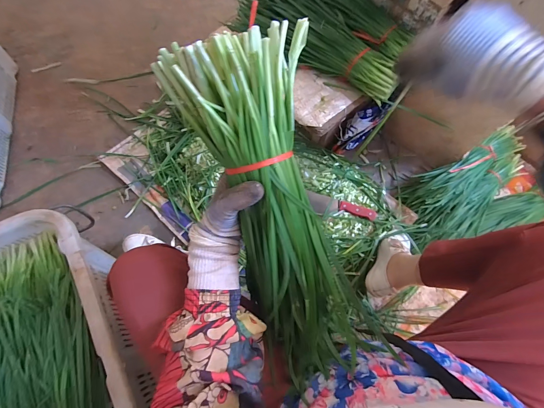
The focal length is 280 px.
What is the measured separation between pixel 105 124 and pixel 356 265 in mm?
985

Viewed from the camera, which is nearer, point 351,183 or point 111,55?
point 351,183

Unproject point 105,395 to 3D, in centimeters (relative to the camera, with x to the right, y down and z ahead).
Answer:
(-25.0, 28.8, 42.6)

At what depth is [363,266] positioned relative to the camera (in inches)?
33.02

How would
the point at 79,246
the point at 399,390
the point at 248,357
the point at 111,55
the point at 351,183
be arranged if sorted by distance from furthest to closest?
the point at 111,55
the point at 351,183
the point at 79,246
the point at 248,357
the point at 399,390

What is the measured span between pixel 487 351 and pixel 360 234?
48.5cm

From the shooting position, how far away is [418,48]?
291 millimetres

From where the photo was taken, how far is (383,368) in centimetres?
34.0

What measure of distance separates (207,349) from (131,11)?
59.70 inches

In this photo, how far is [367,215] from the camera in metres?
0.880

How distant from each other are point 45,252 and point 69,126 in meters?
0.637

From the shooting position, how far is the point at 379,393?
29.6cm

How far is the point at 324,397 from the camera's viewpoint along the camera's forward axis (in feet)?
1.074

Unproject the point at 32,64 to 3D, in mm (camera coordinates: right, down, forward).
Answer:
(-913, -531, 1083)

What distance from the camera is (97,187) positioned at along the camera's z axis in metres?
0.916

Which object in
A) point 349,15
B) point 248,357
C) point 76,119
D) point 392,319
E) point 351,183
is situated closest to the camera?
point 248,357

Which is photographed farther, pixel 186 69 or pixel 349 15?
pixel 349 15

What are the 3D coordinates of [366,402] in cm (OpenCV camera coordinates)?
(9.6, 20.2, 28.8)

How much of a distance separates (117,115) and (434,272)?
3.648 ft

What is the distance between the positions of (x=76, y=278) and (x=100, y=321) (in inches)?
3.49

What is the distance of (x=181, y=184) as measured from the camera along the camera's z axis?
0.930 metres

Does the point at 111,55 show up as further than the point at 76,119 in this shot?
Yes

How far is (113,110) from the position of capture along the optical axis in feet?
3.417
